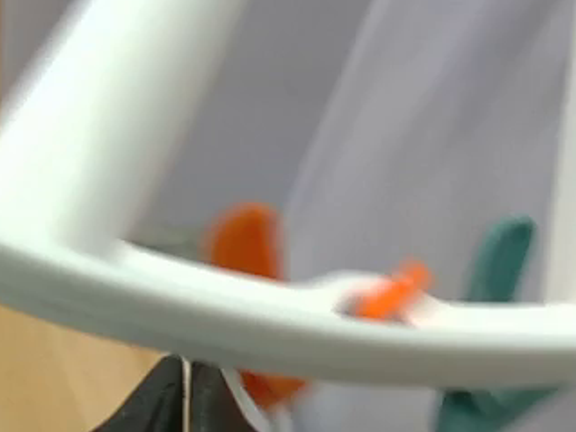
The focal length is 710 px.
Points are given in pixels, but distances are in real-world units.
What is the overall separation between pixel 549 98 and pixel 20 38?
37.6 centimetres

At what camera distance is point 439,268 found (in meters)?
0.46

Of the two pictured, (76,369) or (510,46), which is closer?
(510,46)

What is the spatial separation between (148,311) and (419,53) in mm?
451

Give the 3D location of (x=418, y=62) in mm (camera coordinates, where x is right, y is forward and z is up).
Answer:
(87, 505, 103)

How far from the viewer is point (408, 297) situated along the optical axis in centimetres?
9.5

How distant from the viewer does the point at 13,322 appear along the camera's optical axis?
55.3 cm

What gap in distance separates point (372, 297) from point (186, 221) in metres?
0.62

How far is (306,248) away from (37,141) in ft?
1.91

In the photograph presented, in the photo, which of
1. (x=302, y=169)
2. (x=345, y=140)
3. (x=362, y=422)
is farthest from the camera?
(x=302, y=169)

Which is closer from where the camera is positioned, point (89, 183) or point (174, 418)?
point (89, 183)

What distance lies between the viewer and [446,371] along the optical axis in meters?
0.09

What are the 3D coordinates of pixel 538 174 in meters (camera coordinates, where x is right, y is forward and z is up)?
(0.127, 0.382, 0.020)

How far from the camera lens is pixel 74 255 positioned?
79mm

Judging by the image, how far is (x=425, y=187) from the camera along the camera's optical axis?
48.1 cm

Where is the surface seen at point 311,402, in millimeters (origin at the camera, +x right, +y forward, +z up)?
(21, 622, -165)

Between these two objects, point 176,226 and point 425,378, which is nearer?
point 425,378

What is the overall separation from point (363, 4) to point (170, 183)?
9.18 inches

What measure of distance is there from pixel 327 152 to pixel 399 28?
0.450 ft

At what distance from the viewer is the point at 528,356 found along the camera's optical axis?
0.307ft

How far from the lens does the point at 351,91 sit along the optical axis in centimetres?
60.4

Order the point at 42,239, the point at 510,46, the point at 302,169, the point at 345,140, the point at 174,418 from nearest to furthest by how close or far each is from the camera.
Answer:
the point at 42,239 → the point at 174,418 → the point at 510,46 → the point at 345,140 → the point at 302,169

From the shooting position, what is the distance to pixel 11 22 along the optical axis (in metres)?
0.52
